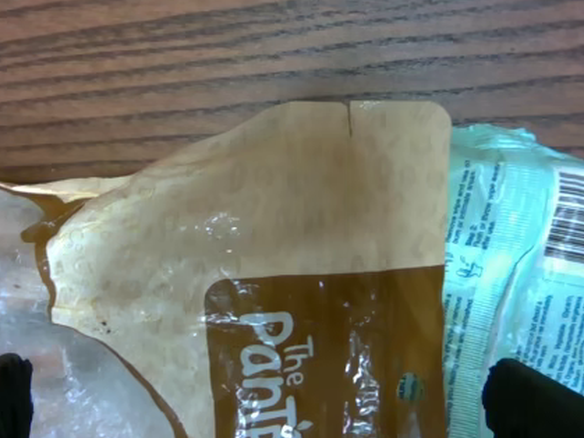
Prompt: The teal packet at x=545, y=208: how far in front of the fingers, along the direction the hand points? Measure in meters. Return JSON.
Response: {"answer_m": 0.039}

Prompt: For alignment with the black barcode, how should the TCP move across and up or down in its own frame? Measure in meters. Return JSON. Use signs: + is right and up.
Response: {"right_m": 0.083, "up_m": 0.024}

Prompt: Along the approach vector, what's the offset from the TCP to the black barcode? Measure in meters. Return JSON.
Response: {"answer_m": 0.039}

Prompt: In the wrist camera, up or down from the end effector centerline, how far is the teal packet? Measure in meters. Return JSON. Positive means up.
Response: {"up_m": 0.022}

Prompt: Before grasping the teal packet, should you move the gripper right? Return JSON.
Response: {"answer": true}

